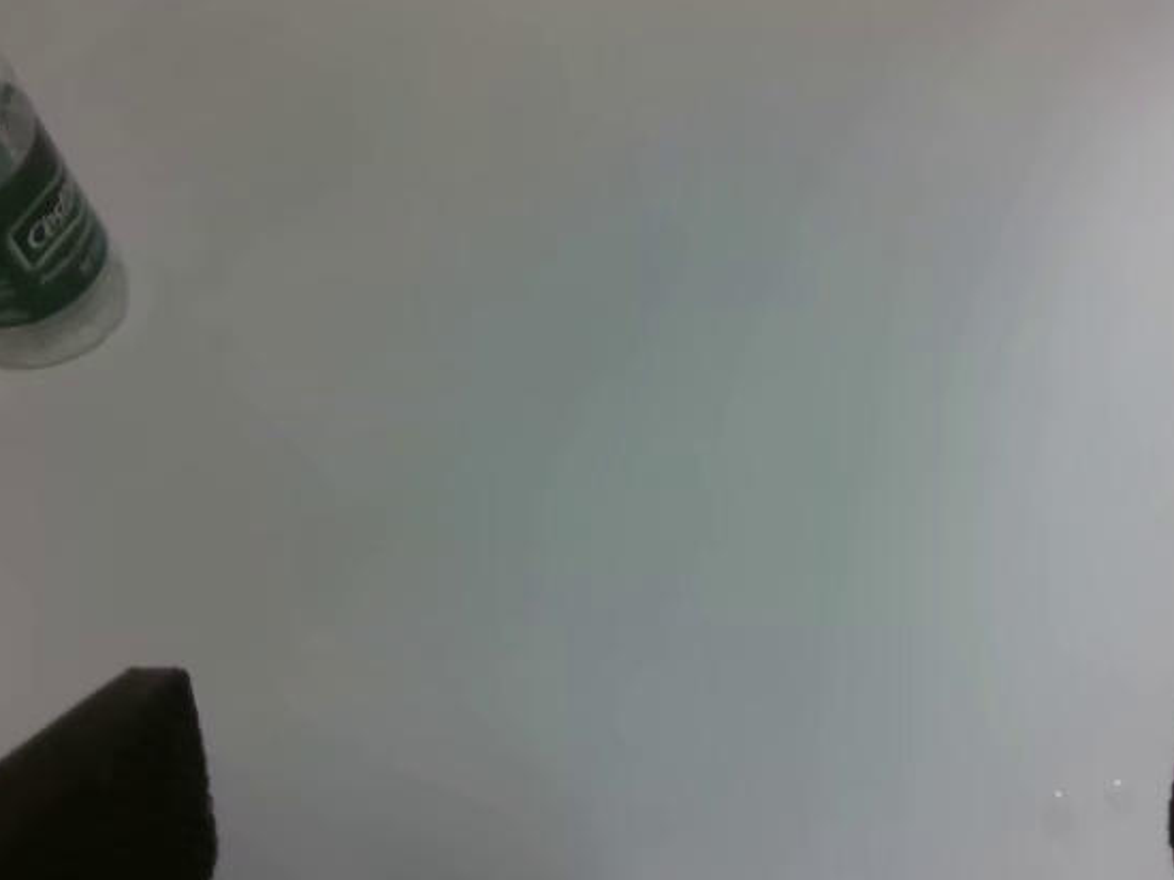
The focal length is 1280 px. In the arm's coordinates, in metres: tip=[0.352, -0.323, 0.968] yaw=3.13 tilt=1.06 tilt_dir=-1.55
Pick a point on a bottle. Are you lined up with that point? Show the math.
Bottle: pixel (50, 268)
Spot straight below the gripper: below the picture
Gap right in the picture: about -0.206 m
Gap up in the picture: about 0.254 m
Picture right, in the arm's axes = (cos(yaw), sin(yaw)) = (cos(3.13), sin(3.13)) = (-1.000, 0.012)
Picture up, in the arm's axes = (-sin(yaw), cos(yaw)) = (-0.012, -1.000)
Move = gap right * picture right + gap up * picture up = -0.206 * (-1.000, 0.012) + 0.254 * (-0.012, -1.000) = (0.203, -0.256) m
Goal = tip + move = (0.352, -0.323) + (0.203, -0.256) = (0.555, -0.579) m
Distance to move = sqrt(0.203^2 + (-0.256)^2) = 0.327 m
Lined up (within 0.02 m)? 0.327 >= 0.02, so no
